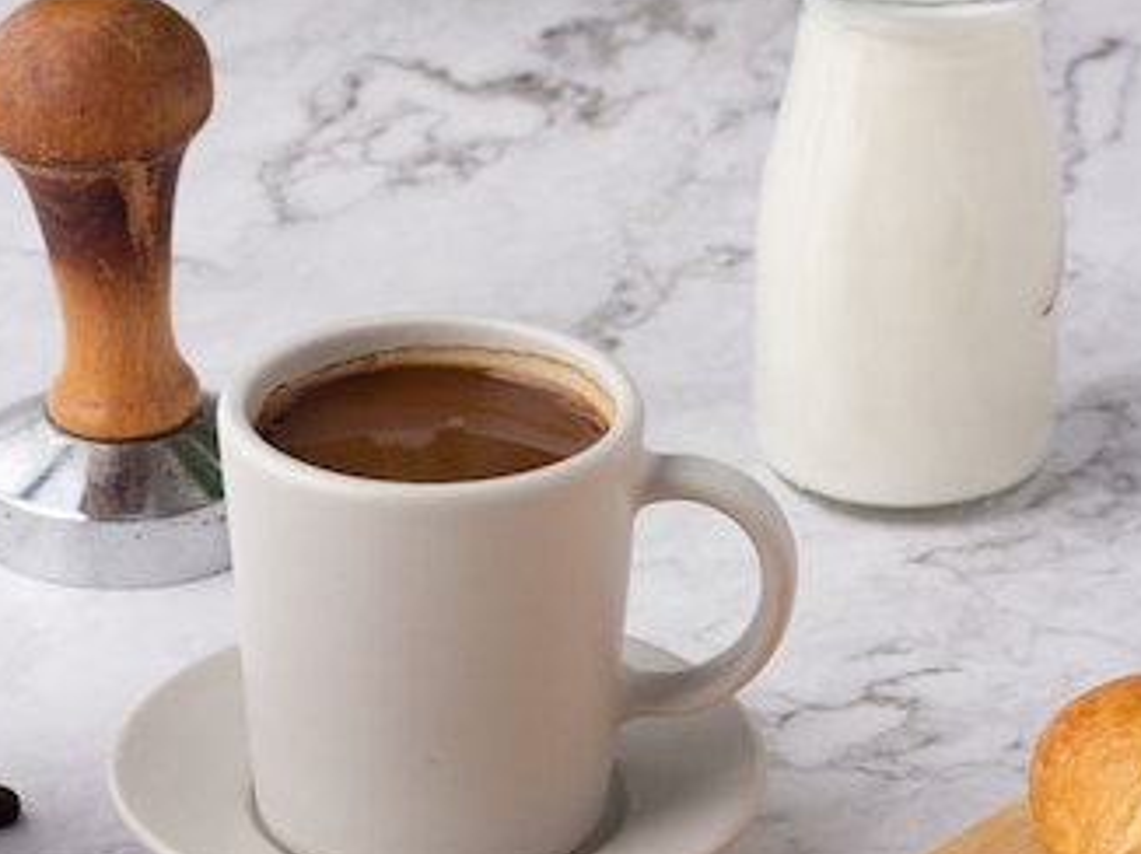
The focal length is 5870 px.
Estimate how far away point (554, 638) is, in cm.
102.0
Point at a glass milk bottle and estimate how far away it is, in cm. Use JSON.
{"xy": [911, 197], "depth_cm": 117.3}
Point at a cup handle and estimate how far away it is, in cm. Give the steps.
Position in the image: (771, 586)
Endpoints: (701, 708), (733, 470)
Apparent span = sqrt((733 - 701)^2 + (708 - 470)^2) = 240 px
Actual span ≈ 4.3 cm
Depth = focal length * actual span / apparent span = 5870 * 4.3 / 240 = 105.2 cm
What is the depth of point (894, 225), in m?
1.176
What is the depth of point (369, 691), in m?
1.018
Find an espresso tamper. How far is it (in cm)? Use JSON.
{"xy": [113, 295], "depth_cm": 118.0}
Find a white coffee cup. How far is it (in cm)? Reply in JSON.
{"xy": [456, 617], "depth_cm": 100.9}
